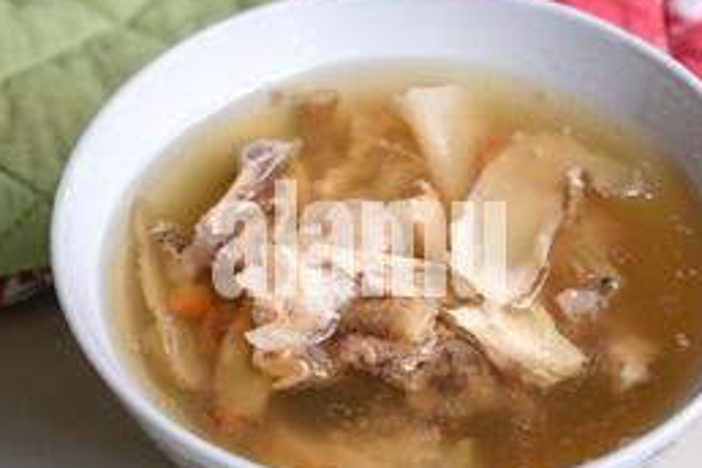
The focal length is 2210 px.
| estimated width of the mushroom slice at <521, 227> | 2.3 cm. |
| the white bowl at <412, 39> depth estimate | 54.6 cm. |
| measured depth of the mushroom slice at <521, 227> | 51.2 cm. |
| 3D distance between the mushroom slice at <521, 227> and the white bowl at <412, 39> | 6.3 cm. |
